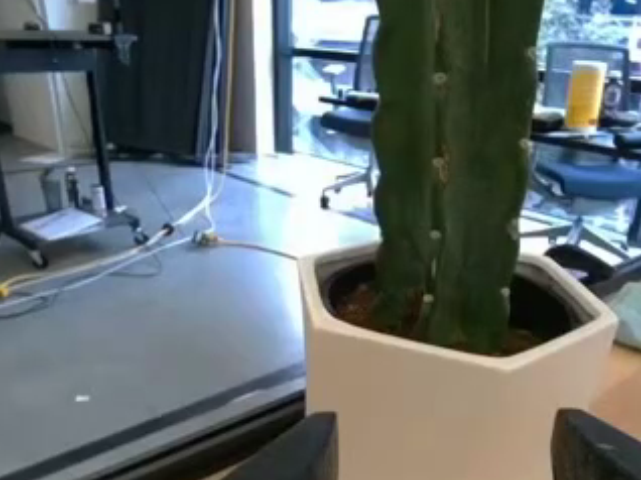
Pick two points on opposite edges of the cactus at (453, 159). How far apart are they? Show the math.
Physical size ≈ 5.8 cm
Endpoints: (379, 159), (527, 159)
Size in pixels = 527 − 379 = 148 px
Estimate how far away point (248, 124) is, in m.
4.017
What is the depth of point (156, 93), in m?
3.713
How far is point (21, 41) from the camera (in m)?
2.367
